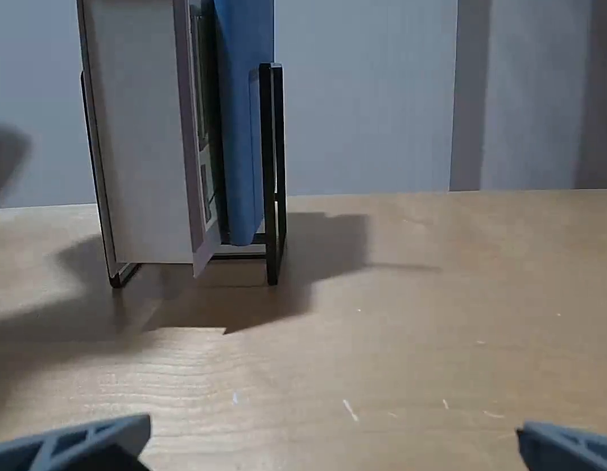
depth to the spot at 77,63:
1.51 metres
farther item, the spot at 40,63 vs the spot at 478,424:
the spot at 40,63
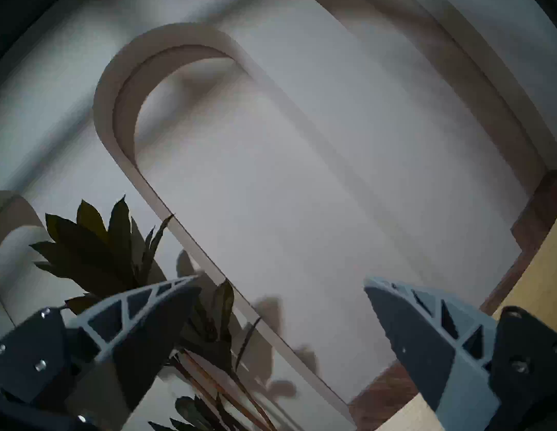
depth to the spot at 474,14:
1.20 metres
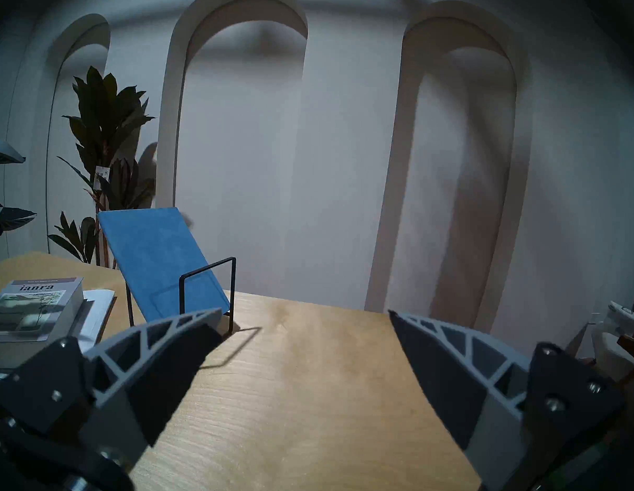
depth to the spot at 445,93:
1.39 metres
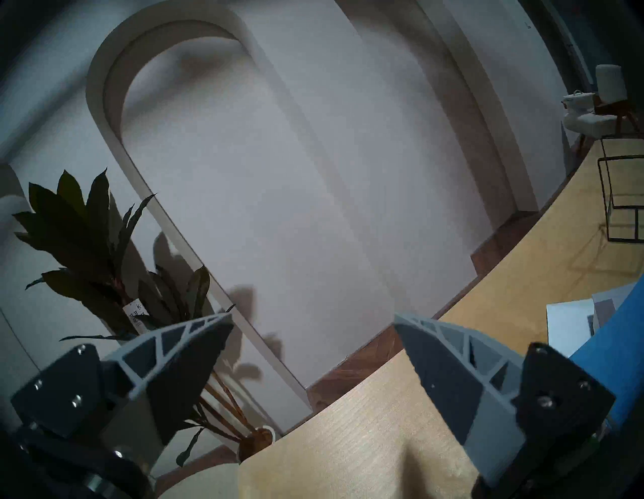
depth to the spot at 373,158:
1.20 metres
